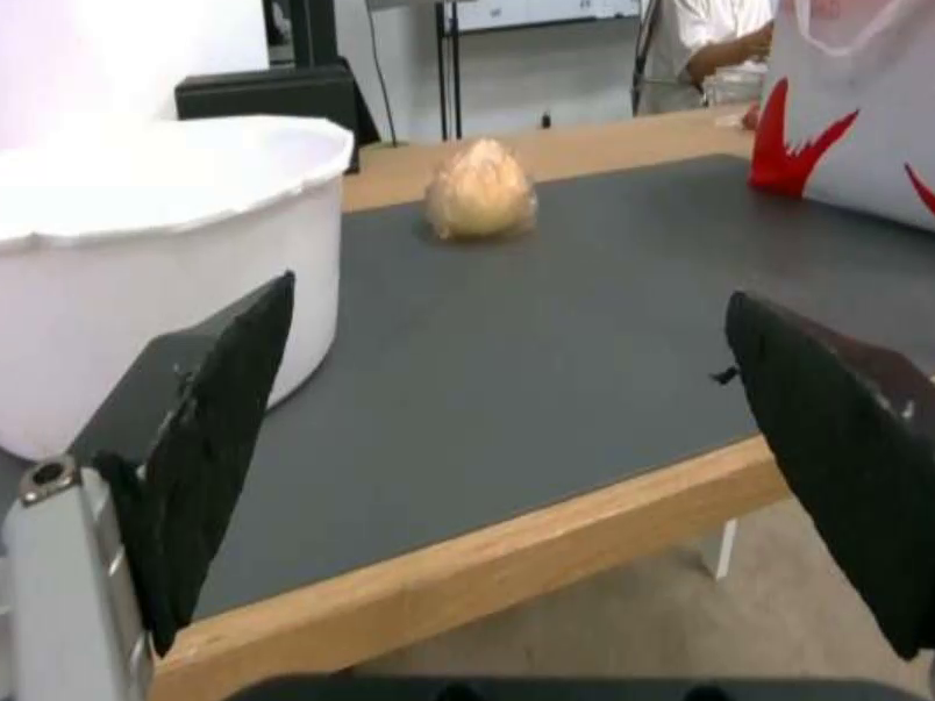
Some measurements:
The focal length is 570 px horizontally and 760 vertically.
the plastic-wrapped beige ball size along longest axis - 0.090 m
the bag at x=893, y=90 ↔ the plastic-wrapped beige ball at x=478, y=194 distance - 0.324 m
